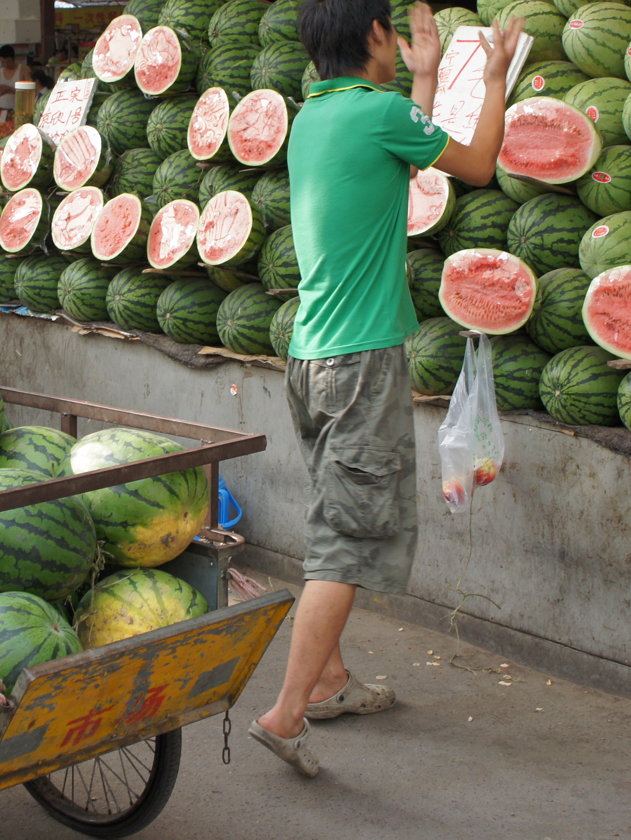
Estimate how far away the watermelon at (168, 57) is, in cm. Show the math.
Edges: (166, 26), (166, 96)
Actual span ≈ 25.5 cm
Span in the image = 96 − 26 = 70 px
Focal length ≈ 1720 px
Distance = focal length × actual span ÷ span in the image = 1720 × 25.5 ÷ 70 = 626.6 cm
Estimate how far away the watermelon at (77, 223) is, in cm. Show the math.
Edges: (86, 186), (64, 252)
Actual span ≈ 25.0 cm
Span in the image = √((86 − 64)² + (252 − 186)²) = 70 px
Distance = focal length × actual span ÷ span in the image = 1720 × 25.0 ÷ 70 = 614.3 cm
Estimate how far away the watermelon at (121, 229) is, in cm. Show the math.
Edges: (120, 194), (120, 265)
Actual span ≈ 24.8 cm
Span in the image = 265 − 194 = 71 px
Distance = focal length × actual span ÷ span in the image = 1720 × 24.8 ÷ 71 = 600.8 cm
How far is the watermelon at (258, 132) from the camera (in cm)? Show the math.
Edges: (262, 89), (262, 166)
Actual span ≈ 26.0 cm
Span in the image = 166 − 89 = 77 px
Distance = focal length × actual span ÷ span in the image = 1720 × 26.0 ÷ 77 = 580.8 cm
